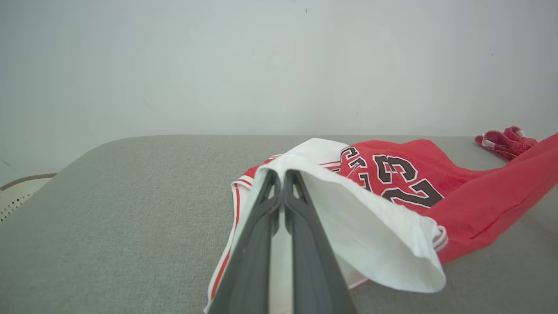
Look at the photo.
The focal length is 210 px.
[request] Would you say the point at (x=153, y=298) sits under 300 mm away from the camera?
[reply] Yes.
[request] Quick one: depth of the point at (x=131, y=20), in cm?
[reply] Roughly 43.1 cm.
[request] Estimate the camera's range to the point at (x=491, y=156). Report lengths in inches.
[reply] Roughly 15.6 in.
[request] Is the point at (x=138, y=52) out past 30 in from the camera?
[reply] No.
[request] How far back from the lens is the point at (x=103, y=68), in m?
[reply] Roughly 0.465 m.
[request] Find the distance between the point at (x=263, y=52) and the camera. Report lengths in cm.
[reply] Roughly 49.2 cm.
